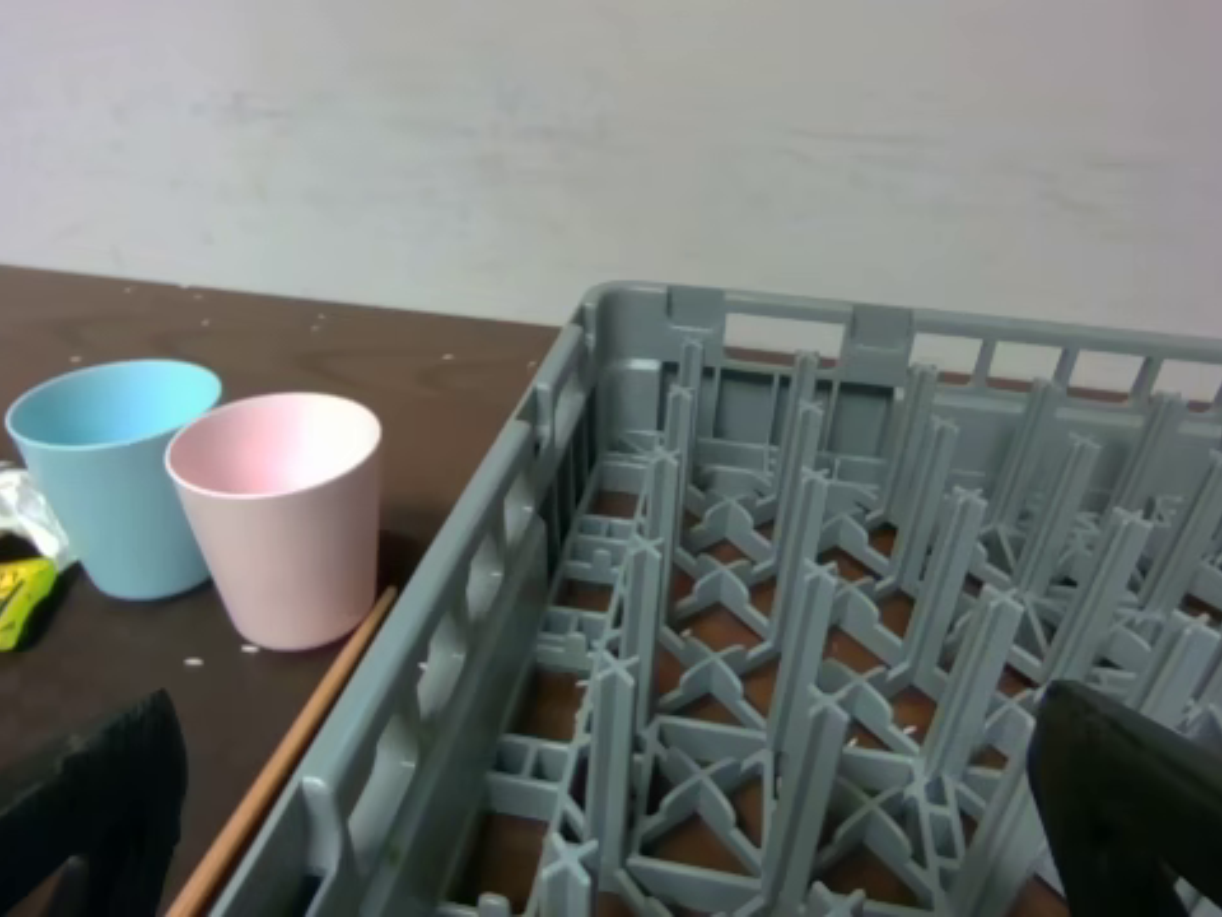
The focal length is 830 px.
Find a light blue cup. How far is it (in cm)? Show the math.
Location: (95, 421)
Endpoints: (100, 589), (116, 366)
Size in pixels = √((116 - 100)² + (589 - 366)²) = 224 px
True size ≈ 9.5 cm
Depth = focal length · true size / size in pixels = 830 · 9.5 / 224 = 35.2 cm
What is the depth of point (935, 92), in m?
0.51
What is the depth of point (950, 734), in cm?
26.7
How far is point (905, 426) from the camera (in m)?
0.42
